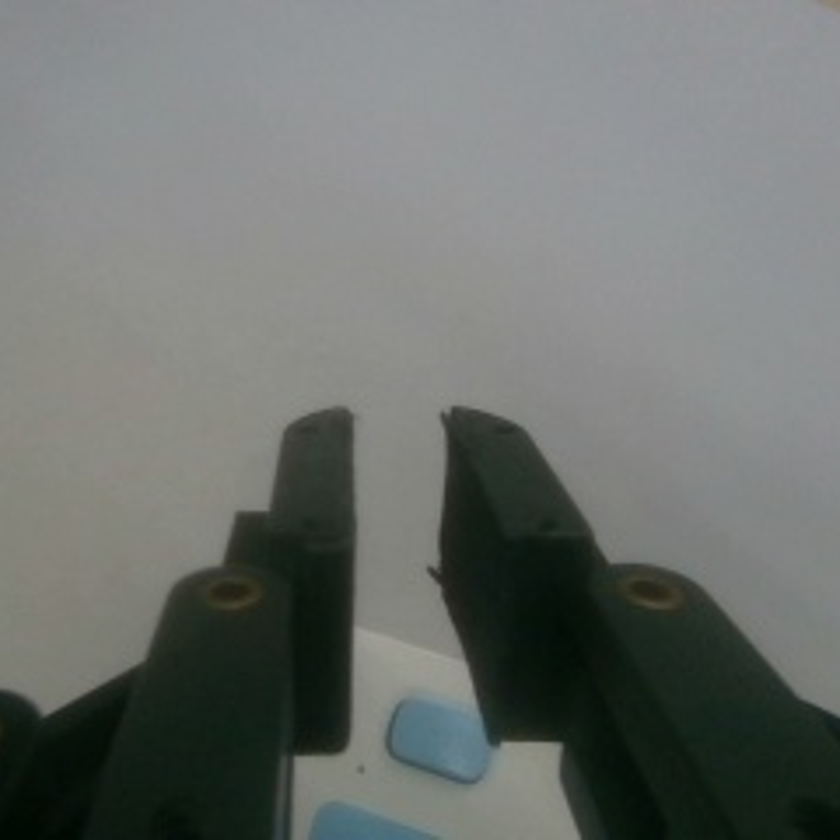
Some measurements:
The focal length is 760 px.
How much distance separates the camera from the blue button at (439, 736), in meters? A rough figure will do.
The camera is 0.14m from the blue button at (439, 736).

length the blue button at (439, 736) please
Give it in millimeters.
Maybe 18mm.

